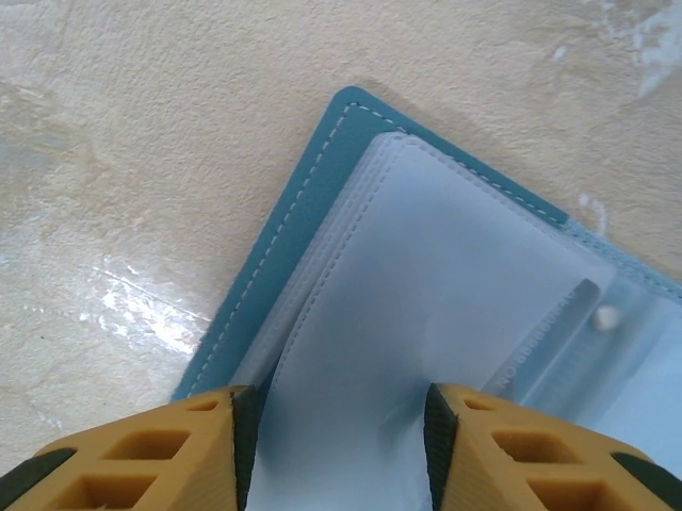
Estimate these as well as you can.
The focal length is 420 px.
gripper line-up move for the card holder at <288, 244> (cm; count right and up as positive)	[-1, 3]
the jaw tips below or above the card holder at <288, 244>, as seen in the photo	below
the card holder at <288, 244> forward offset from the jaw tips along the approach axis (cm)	2
